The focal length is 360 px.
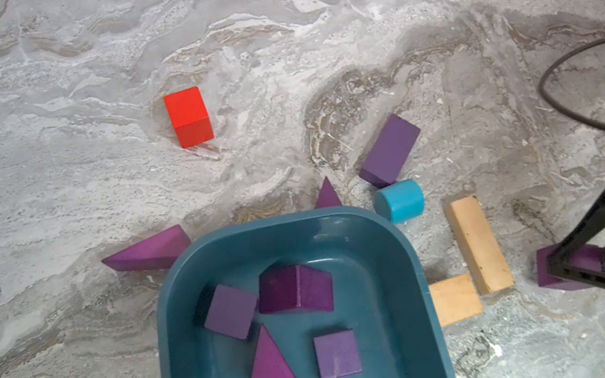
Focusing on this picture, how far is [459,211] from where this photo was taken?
29.3 centimetres

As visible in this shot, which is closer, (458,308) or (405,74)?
(458,308)

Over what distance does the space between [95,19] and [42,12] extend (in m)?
0.049

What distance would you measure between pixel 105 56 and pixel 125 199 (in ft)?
0.444

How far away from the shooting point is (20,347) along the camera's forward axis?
24.7cm

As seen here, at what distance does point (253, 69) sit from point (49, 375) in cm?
28.3

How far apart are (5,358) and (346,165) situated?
0.954 feet

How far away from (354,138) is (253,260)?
0.139m

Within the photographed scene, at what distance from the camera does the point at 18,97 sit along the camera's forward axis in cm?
32.6

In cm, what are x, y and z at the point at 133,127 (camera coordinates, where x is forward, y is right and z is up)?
(32.1, -14.5, 4.7)

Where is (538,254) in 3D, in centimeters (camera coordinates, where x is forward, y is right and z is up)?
(28.9, 19.3, -5.1)

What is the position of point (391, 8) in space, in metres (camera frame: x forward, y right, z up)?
(0.391, 0.090, 0.166)

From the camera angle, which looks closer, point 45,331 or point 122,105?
point 45,331

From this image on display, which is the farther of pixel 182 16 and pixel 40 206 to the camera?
pixel 182 16

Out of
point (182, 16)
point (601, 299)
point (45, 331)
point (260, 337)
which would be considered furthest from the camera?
point (182, 16)

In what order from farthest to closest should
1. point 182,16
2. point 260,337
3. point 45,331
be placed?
1. point 182,16
2. point 45,331
3. point 260,337

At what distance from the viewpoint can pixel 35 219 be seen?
285mm

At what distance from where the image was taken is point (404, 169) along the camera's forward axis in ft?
1.052

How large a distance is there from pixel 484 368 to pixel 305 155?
214mm

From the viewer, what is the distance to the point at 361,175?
1.023 feet

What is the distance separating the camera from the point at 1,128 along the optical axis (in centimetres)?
31.4

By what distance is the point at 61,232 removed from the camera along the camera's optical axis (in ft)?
0.924

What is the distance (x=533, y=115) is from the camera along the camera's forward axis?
0.352 metres
